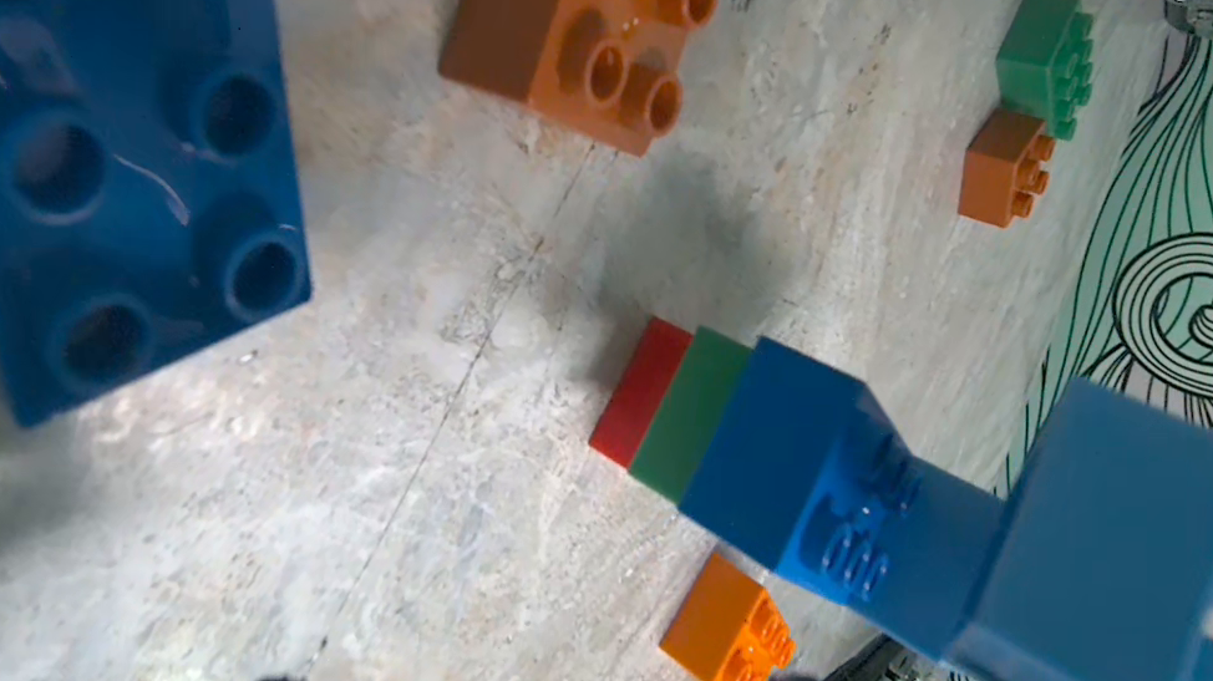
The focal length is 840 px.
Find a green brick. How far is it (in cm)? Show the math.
Location: (686, 422)
Endpoints: (654, 489), (725, 338)
Size in the image = √((725 − 654)² + (489 − 338)²) = 167 px
True size ≈ 3.2 cm
Depth = focal length × true size / size in the image = 840 × 3.2 / 167 = 16.1 cm
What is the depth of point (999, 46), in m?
0.332
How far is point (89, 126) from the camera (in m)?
0.070
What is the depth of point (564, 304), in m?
0.169
